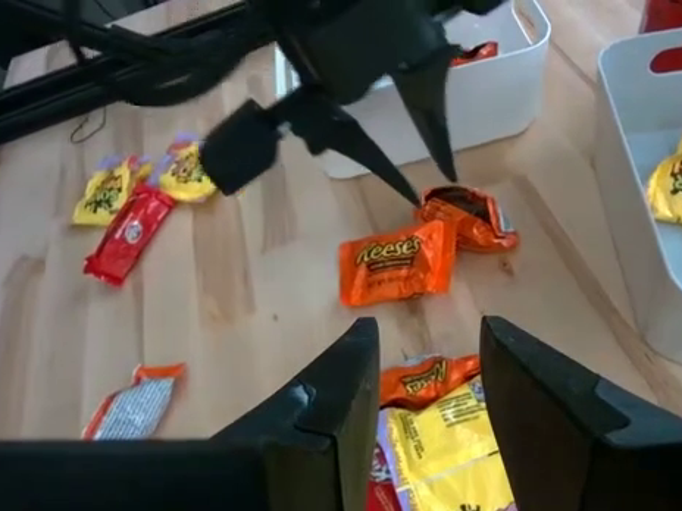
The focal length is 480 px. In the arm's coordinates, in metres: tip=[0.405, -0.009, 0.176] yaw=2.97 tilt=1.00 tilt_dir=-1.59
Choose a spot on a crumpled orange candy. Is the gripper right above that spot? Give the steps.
Crumpled orange candy: pixel (463, 220)
Where the gripper would land: (492, 485)
Gap right in the image ≈ 0.000 m
Gap up in the image ≈ 0.165 m
Image right, in the arm's axes = (cos(yaw), sin(yaw)) = (cos(2.97), sin(2.97)) = (-0.985, 0.171)
Image up, in the arm's axes = (-sin(yaw), cos(yaw)) = (-0.171, -0.985)
Move = gap right × image right + gap up × image up = 0.000 × (-0.985, 0.171) + 0.165 × (-0.171, -0.985) = (-0.028, -0.163) m
Target = tip + move = (0.405, -0.009) + (-0.028, -0.163) = (0.377, -0.172) m
Length of the move = √((-0.028)² + (-0.163)²) = 0.165 m
Lined up (within 0.02 m)? 0.165 ≥ 0.02, so no
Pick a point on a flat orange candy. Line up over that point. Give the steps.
Flat orange candy: pixel (396, 267)
Where the gripper would land: (492, 485)
Gap right in the image ≈ -0.046 m
Gap up in the image ≈ 0.133 m
Image right, in the arm's axes = (cos(yaw), sin(yaw)) = (cos(2.97), sin(2.97)) = (-0.985, 0.171)
Image up, in the arm's axes = (-sin(yaw), cos(yaw)) = (-0.171, -0.985)
Move = gap right × image right + gap up × image up = -0.046 × (-0.985, 0.171) + 0.133 × (-0.171, -0.985) = (0.023, -0.139) m
Target = tip + move = (0.405, -0.009) + (0.023, -0.139) = (0.428, -0.148) m
Length of the move = √(0.023² + (-0.139)²) = 0.141 m
Lined up already (within 0.02 m)? 0.141 ≥ 0.02, so no
